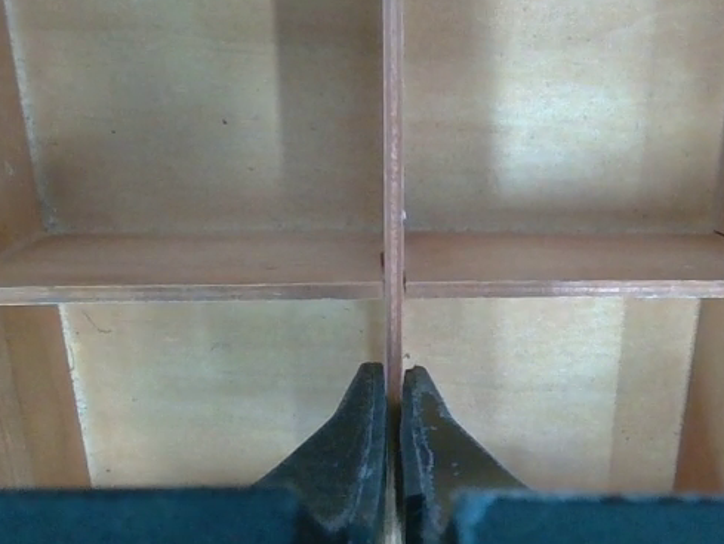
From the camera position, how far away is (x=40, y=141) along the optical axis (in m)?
0.154

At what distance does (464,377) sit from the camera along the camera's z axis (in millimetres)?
168

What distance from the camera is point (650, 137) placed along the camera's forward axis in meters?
0.153

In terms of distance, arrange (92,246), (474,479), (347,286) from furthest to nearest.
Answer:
(92,246)
(347,286)
(474,479)

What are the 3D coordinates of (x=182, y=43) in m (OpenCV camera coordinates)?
(-0.040, -0.051, 0.147)

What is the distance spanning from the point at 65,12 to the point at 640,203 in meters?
0.141

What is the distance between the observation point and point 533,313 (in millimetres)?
163

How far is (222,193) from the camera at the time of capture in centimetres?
15.7

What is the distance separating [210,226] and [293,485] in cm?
9.2

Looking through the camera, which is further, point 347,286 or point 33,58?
point 33,58

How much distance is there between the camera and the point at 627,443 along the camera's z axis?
0.565 feet

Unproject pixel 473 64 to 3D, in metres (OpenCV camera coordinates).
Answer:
(0.026, -0.048, 0.149)

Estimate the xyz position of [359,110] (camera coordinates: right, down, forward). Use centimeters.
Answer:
(0.0, -3.8, 15.2)

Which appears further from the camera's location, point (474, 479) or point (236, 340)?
point (236, 340)

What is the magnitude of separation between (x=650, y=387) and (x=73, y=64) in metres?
0.164

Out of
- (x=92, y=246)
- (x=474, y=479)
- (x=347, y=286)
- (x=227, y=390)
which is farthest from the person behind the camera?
(x=227, y=390)

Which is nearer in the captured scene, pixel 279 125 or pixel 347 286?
pixel 347 286

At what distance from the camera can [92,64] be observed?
0.149m

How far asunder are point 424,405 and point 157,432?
0.291 feet

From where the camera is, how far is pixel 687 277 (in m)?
0.123

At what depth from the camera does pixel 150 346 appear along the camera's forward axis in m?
0.165

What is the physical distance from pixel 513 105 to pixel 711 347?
80 millimetres
